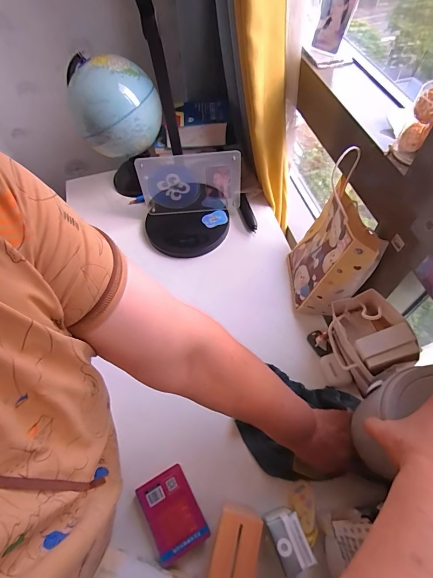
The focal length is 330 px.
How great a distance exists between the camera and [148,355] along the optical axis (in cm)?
34.0

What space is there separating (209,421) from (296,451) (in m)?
0.17

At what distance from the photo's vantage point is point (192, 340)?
34.7 cm

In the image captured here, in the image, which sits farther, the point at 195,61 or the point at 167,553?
the point at 195,61

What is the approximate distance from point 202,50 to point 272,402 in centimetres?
90.4

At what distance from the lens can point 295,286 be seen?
2.172ft

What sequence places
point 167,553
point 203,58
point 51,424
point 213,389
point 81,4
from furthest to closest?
point 203,58 > point 81,4 > point 167,553 > point 213,389 > point 51,424

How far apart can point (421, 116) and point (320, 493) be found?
0.55 meters

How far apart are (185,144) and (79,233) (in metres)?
0.61

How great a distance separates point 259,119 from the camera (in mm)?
681

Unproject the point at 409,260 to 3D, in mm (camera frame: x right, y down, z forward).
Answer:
(277, -41, 467)

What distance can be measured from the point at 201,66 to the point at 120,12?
9.78 inches

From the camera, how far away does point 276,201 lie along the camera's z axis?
0.84 metres

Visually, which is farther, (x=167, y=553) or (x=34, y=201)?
(x=167, y=553)

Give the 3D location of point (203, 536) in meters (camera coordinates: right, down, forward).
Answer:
(-0.019, 0.352, 0.464)

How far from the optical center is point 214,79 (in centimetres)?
89.4

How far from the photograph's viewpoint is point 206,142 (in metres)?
0.80

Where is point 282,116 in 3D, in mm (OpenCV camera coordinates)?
(139, -365, 688)

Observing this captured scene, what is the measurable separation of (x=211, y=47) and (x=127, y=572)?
3.524 ft

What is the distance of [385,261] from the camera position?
1.669ft

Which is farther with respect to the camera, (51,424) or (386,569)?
(51,424)

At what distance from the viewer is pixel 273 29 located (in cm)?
58.5

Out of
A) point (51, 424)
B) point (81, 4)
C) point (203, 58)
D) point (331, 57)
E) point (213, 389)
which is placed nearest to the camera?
point (51, 424)
